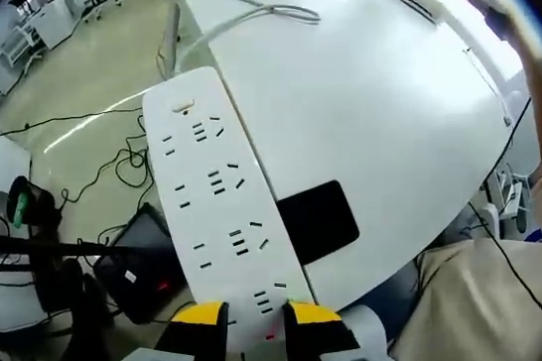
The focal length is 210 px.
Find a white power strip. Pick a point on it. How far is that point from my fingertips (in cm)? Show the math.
Where the fingertips would meet: at (248, 286), depth ≈ 12.4 cm
White power strip: at (236, 255), depth ≈ 12.8 cm
Forward = object depth - fingertip depth = 12.8 - 12.4 = 0.4 cm
Right of the fingertips ≈ -0.7 cm
Down from the fingertips ≈ -1.9 cm
Total distance = √(forward² + right² + down²) = √(0.4² + (-0.7)² + (-1.9)²) = 2.1 cm
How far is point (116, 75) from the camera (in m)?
1.015
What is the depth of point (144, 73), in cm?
101.9
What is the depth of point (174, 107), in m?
0.148
